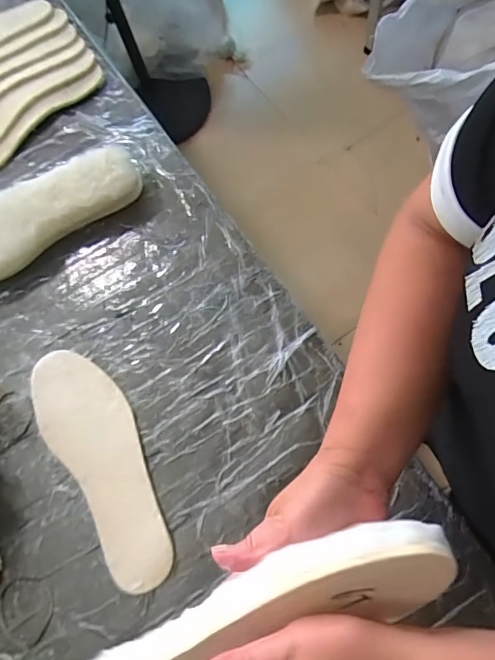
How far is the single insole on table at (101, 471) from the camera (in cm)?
52.3
